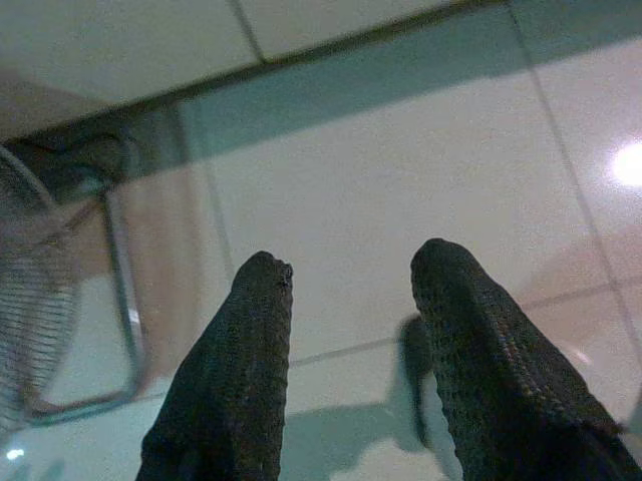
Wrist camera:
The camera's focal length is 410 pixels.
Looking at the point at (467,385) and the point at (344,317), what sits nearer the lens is the point at (467,385).
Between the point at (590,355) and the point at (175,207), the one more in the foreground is the point at (590,355).
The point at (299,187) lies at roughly 66 cm from the camera.
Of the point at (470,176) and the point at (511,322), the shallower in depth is the point at (511,322).
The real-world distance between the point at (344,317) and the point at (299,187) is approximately 22 cm.
